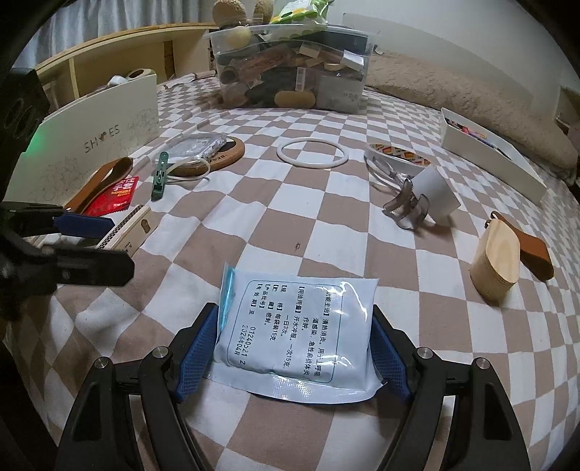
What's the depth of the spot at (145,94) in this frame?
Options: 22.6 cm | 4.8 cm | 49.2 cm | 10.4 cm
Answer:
22.6 cm
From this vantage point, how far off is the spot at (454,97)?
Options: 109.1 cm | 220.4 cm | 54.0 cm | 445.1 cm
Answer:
54.0 cm
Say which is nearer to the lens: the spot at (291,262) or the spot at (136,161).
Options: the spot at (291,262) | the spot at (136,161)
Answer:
the spot at (291,262)
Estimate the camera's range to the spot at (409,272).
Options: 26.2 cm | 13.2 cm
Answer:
13.2 cm
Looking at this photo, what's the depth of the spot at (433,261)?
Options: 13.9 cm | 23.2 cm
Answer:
13.9 cm
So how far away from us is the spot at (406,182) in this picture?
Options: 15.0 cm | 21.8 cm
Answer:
15.0 cm
